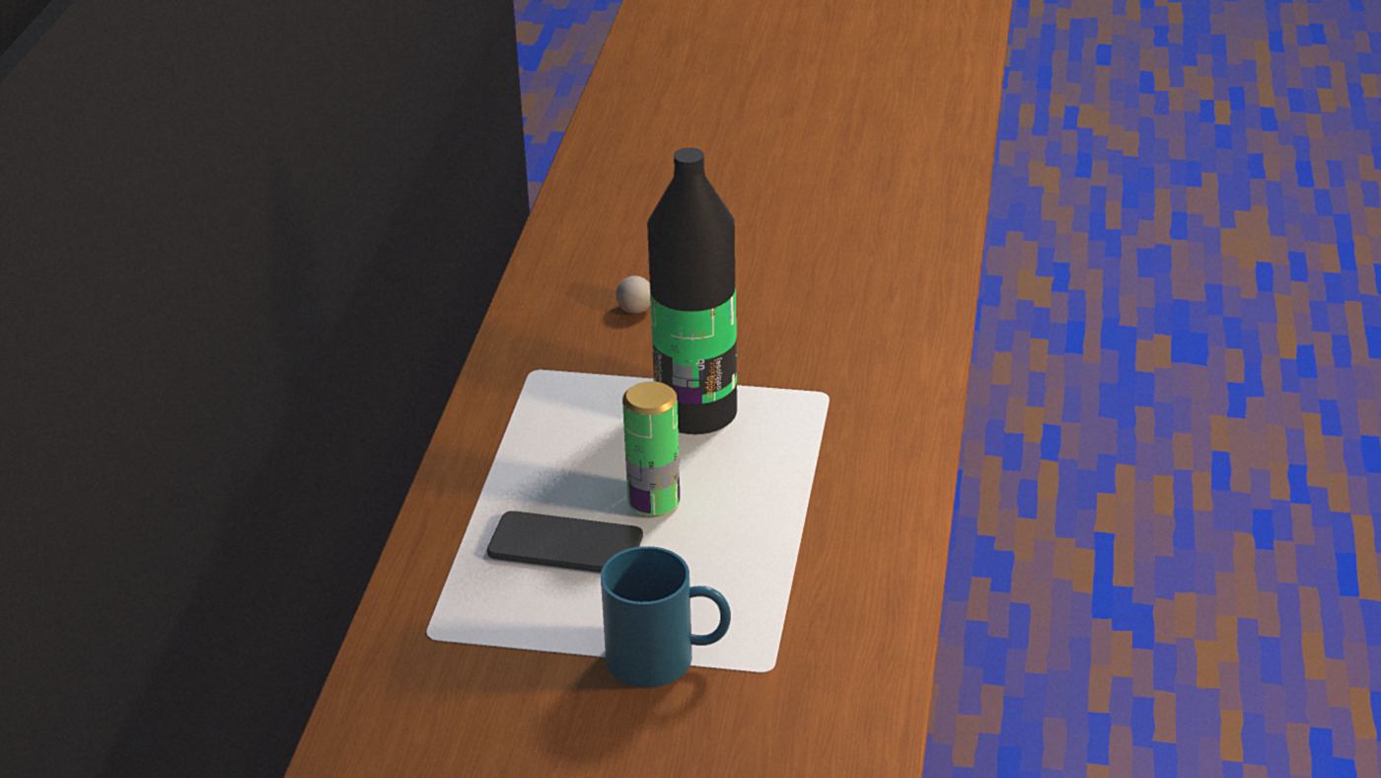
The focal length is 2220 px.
Input: Estimate the distance that separates pixel (x=758, y=380) and the phone @ (x=560, y=540). A rough figure will do.
Output: 0.3 m
Input: Roughly how far is pixel (x=699, y=154) from the can @ (x=651, y=448) in the actual scene? A rough figure will do.
Output: 0.3 m
Input: If you measured straight from pixel (x=958, y=554) to the ball @ (x=633, y=294) with a ruler, what would you get? A rough figure will do.
Output: 1.0 m
Input: I want to know how far the phone @ (x=560, y=540) is from the camera. A rough figure will do.
Output: 2.2 m
